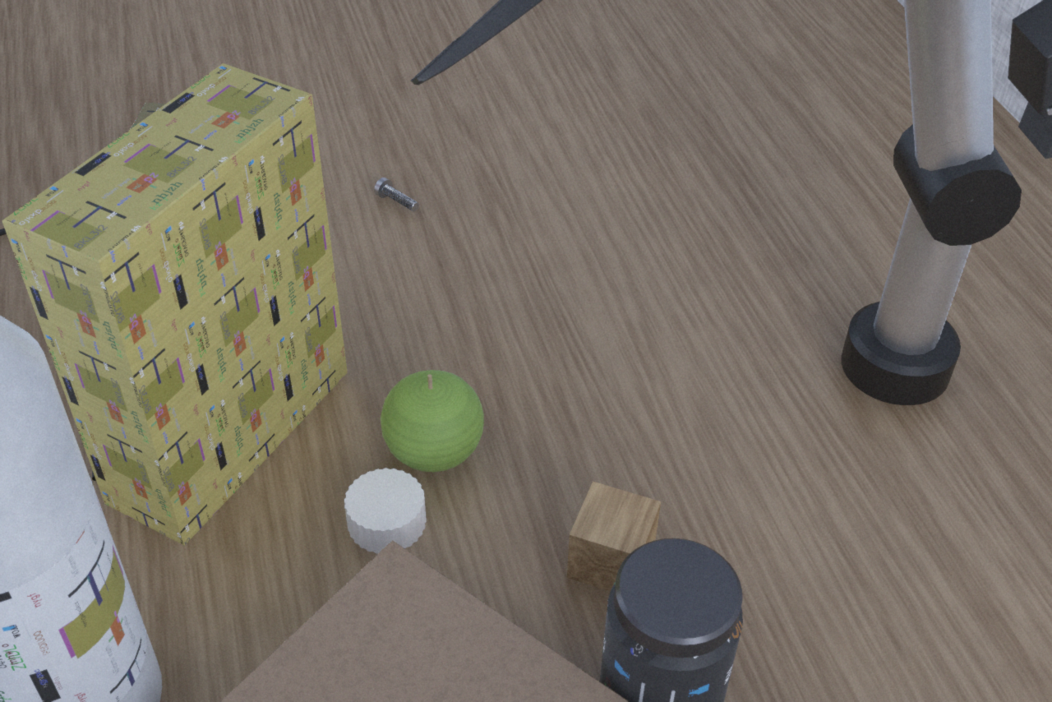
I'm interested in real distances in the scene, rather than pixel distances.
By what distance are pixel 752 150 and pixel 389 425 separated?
43.4 cm

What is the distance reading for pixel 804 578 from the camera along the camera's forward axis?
70.1 cm

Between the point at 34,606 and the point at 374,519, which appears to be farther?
the point at 374,519

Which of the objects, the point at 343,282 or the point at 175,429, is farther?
the point at 343,282

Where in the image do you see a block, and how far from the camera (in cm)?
(609, 533), 67.1 cm

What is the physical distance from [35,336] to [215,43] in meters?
0.39

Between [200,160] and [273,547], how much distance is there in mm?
230

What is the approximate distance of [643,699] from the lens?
1.948ft

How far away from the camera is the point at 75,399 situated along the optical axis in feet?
2.17

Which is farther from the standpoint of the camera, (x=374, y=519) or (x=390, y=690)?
(x=374, y=519)

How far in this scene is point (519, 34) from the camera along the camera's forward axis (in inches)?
44.21

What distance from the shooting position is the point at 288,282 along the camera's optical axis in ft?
2.32

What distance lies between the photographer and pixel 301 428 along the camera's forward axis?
2.549ft

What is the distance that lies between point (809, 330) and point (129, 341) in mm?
462

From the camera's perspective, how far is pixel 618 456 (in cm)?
76.4

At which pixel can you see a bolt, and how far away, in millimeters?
[389, 191], 937 millimeters

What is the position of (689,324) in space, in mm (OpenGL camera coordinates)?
(113, 18, -850)

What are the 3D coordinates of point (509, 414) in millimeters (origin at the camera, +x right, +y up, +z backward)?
(-11, -41, -788)

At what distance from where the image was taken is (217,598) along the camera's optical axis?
2.251 feet
